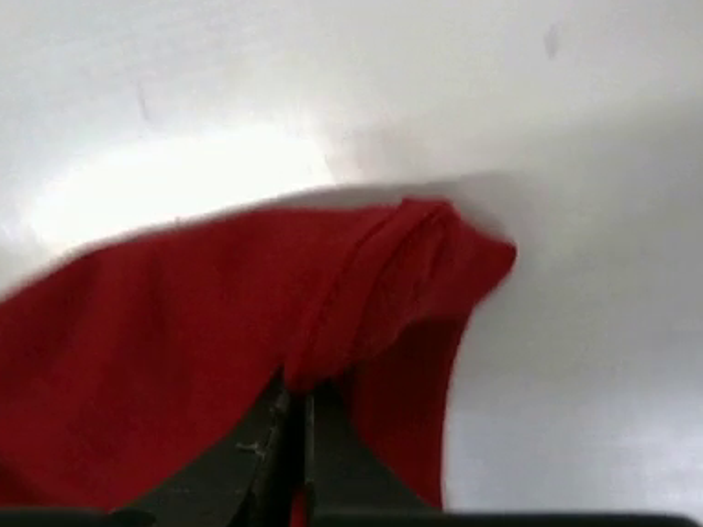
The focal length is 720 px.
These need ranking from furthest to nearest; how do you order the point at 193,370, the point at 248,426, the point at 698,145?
the point at 193,370
the point at 698,145
the point at 248,426

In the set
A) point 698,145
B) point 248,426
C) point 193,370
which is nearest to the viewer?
point 248,426

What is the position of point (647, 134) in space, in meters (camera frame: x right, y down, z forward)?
(0.057, -0.025, 0.141)

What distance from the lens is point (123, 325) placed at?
0.161m

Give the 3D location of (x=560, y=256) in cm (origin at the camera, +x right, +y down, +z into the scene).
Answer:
(4.3, -0.1, 14.9)

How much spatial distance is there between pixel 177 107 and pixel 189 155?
0.034 feet

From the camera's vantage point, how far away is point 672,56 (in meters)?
0.137

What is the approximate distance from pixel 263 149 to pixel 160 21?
0.114 ft

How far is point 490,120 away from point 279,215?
4.8 centimetres

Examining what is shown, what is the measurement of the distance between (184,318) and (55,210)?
4.1 centimetres

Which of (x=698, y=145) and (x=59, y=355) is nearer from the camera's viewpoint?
(x=698, y=145)

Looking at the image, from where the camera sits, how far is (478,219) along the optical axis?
15.0 centimetres

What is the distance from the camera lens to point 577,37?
0.139 meters

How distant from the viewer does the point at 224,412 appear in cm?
15.9

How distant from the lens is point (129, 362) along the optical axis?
0.162m

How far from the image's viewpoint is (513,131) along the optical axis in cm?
14.5

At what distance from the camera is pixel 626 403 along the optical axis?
0.153 metres

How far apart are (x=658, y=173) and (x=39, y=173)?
0.134 metres

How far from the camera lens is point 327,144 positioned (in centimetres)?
15.3

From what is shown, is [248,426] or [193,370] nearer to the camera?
[248,426]

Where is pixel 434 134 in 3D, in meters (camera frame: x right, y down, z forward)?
(0.017, -0.026, 0.148)

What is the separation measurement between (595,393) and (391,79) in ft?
0.257
